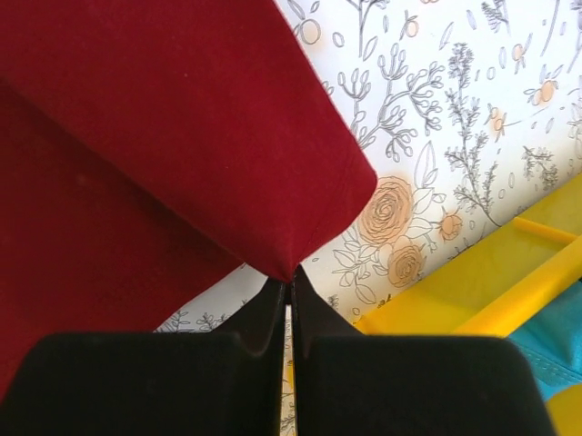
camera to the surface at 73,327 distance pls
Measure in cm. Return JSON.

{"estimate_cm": 13.1}

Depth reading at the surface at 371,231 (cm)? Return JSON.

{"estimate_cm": 19.2}

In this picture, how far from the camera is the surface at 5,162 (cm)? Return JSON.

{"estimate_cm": 10.9}

